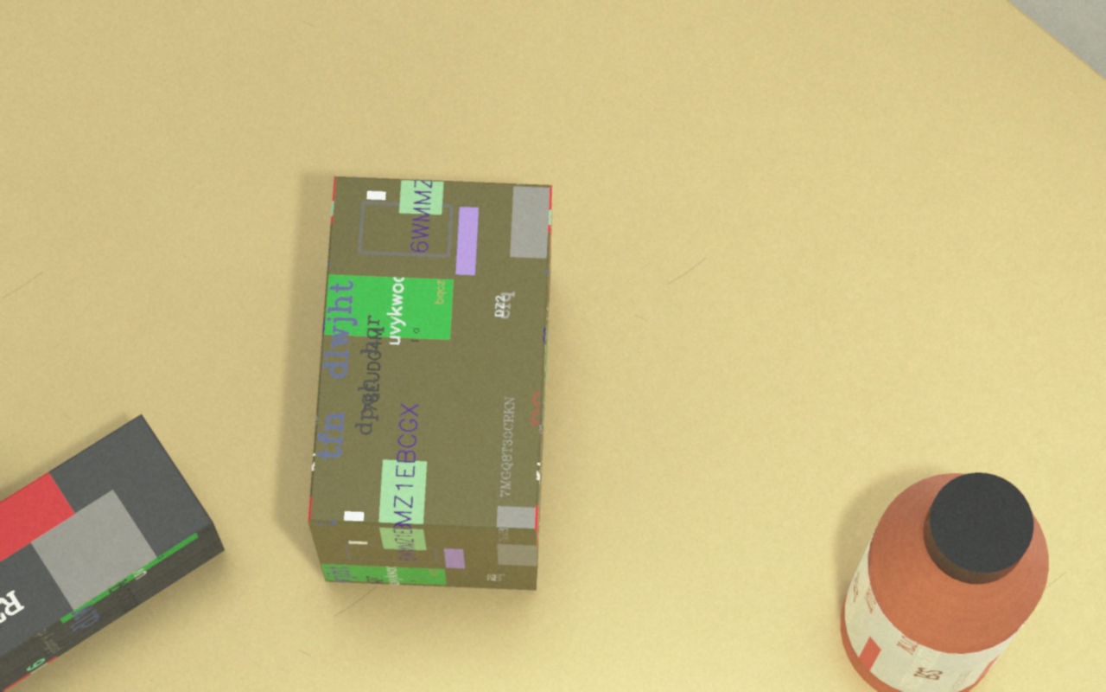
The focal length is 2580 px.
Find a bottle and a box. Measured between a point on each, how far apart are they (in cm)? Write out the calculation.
Bottle: pixel (943, 584), depth ~ 75.4 cm
Box: pixel (432, 383), depth ~ 80.9 cm
Gap in the image plane ~ 16.3 cm
Depth gap = 80.9 - 75.4 = 5.5 cm
Total distance = sqrt(gap in the image plane**2 + depth gap**2) = sqrt(16.3**2 + 5.5**2) = 17.2 cm
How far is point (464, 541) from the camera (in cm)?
80.7
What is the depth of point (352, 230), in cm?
82.7
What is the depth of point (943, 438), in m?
0.88
